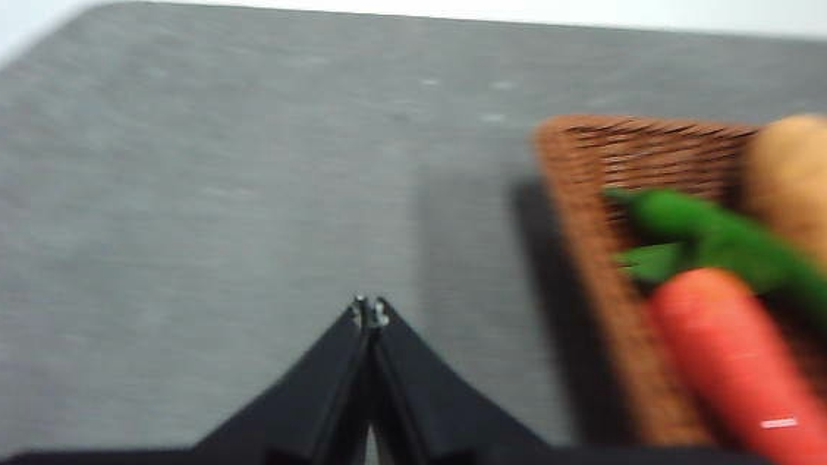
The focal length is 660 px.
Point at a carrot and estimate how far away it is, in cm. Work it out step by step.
Location: (726, 345)
Endpoints: (724, 422), (797, 370)
Apparent span = sqrt((797 - 724)^2 + (422 - 370)^2) = 90 px
Actual span: about 3.4 cm
Distance = focal length * actual span / apparent span = 660 * 3.4 / 90 = 24.9 cm
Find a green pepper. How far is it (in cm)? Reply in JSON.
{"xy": [713, 236], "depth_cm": 33.2}
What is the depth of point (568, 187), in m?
0.31
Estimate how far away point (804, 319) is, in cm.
30.7
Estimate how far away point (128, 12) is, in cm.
71.6
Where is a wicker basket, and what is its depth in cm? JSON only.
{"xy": [591, 154], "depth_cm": 37.7}
